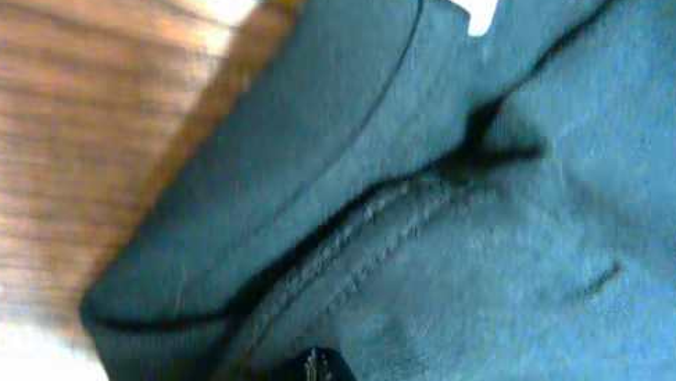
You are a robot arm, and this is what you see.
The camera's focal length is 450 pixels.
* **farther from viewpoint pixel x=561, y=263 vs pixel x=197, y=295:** Pixel x=561, y=263
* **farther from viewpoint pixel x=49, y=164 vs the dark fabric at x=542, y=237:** The dark fabric at x=542, y=237
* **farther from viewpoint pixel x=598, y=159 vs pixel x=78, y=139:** Pixel x=598, y=159
